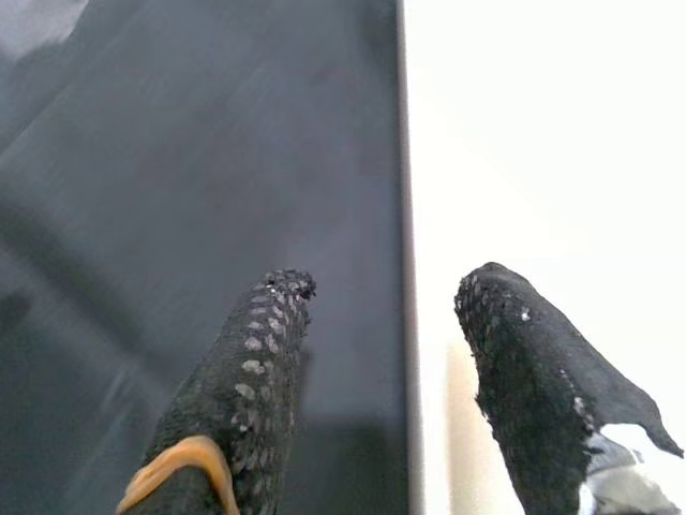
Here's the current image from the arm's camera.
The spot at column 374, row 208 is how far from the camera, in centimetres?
16.9 cm, roughly.
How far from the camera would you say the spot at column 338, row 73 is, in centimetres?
Close to 19.0 cm.
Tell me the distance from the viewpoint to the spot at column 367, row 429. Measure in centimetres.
It's roughly 14.4 cm from the lens.
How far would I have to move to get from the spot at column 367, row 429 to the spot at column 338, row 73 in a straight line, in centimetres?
My estimate is 14.5 cm.
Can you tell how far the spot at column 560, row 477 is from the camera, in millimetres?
The spot at column 560, row 477 sits about 61 mm away.
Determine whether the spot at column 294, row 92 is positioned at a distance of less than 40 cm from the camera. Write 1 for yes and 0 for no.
1
